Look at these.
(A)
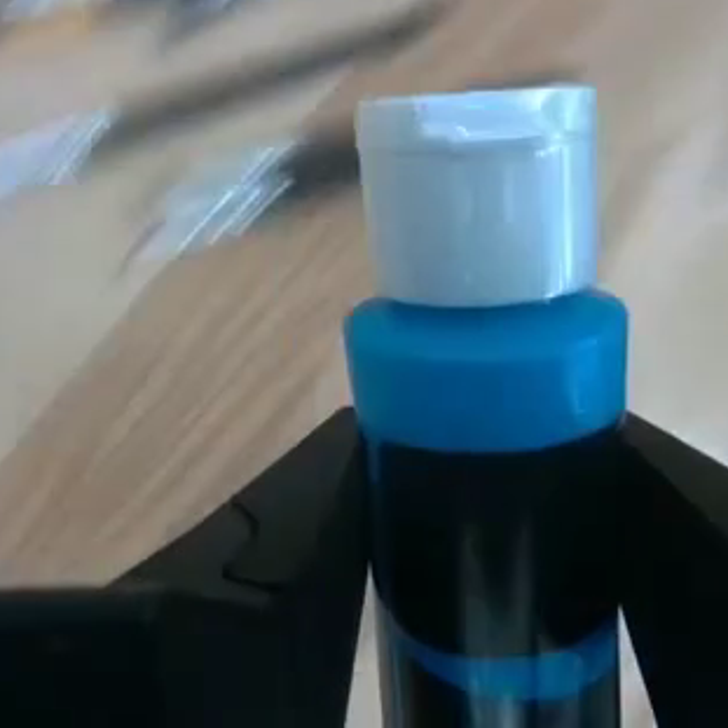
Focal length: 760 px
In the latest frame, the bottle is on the right.
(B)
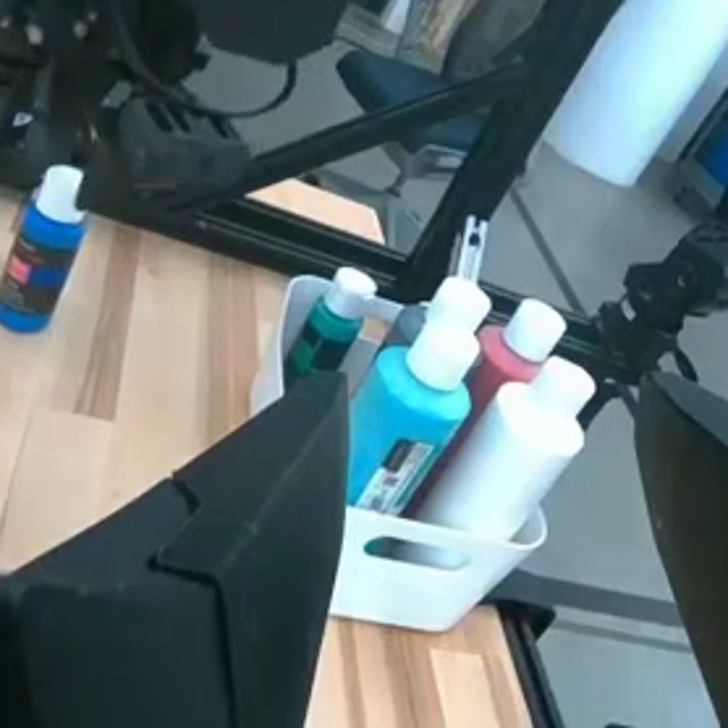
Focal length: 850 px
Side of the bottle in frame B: left.
